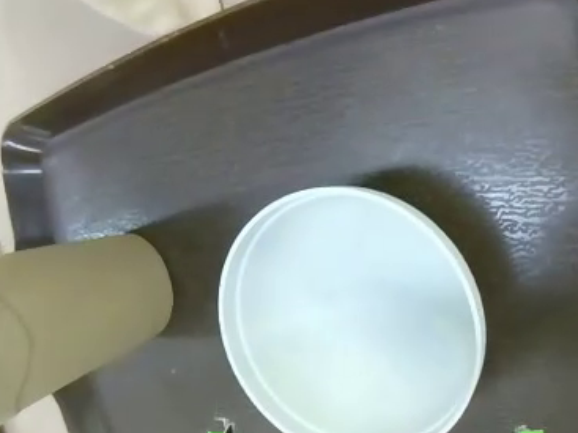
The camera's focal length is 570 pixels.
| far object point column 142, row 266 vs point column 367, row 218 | point column 142, row 266 |
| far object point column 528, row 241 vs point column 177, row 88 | point column 177, row 88 |
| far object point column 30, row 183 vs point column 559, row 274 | point column 30, row 183 |
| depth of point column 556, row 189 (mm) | 224 |
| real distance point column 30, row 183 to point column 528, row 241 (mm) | 349 |
